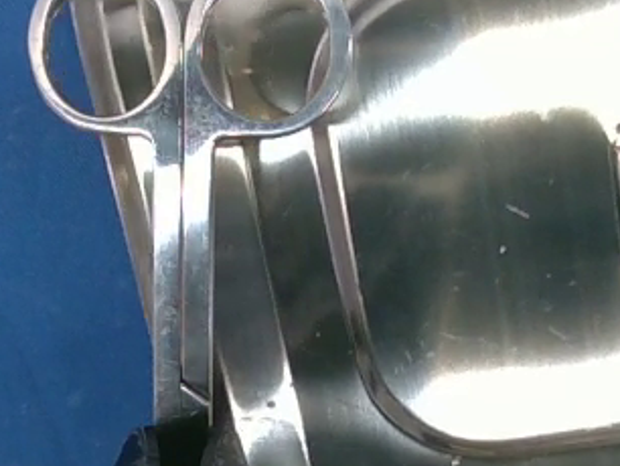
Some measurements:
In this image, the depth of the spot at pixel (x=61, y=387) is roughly 16 cm.
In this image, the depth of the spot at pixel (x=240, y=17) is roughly 14 cm.
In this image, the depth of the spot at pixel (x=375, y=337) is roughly 15 cm.
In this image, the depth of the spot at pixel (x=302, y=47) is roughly 14 cm.
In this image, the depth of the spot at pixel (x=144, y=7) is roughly 14 cm.
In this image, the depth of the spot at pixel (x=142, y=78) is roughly 14 cm.
